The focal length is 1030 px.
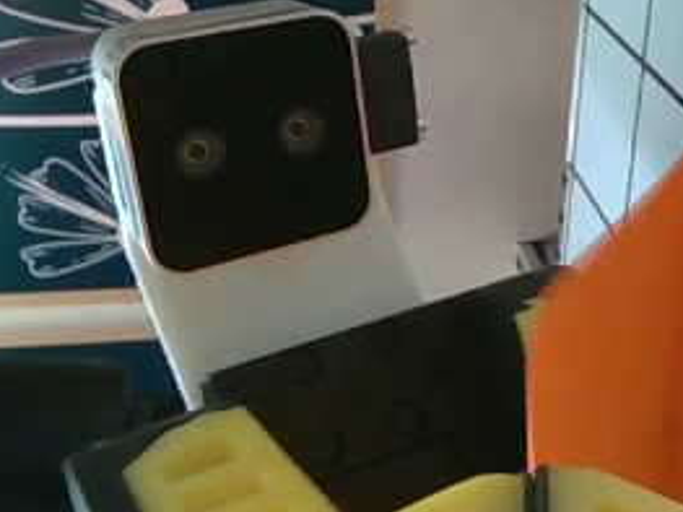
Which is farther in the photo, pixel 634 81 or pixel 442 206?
pixel 442 206

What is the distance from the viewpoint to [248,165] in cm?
18.9

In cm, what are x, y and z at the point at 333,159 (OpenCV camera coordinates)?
(-0.1, -1.8, 19.2)

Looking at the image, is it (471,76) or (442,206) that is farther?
(442,206)

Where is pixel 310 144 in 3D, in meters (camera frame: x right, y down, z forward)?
(-0.005, -0.021, 0.190)

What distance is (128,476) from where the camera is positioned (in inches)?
6.00

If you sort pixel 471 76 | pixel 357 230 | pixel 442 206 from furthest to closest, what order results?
pixel 442 206 > pixel 471 76 > pixel 357 230

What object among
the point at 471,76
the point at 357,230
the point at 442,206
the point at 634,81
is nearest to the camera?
the point at 357,230

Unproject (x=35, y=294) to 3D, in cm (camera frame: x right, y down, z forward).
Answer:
(-20.4, 2.4, 74.4)

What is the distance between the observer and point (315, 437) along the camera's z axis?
0.186 m

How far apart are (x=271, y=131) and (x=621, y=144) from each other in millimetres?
364

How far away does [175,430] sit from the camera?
0.162 m

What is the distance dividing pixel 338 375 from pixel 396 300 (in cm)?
2.2

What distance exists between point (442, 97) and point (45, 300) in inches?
11.95

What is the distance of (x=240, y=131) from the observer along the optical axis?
0.187m

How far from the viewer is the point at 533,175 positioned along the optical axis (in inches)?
28.79

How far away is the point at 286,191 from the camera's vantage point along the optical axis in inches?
7.57

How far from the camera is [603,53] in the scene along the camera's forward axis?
53.7 cm

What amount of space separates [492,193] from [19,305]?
0.333 meters

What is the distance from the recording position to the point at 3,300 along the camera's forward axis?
744 mm

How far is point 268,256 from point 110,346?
59.0 centimetres

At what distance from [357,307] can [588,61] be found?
408 mm

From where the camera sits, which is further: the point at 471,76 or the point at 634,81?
the point at 471,76
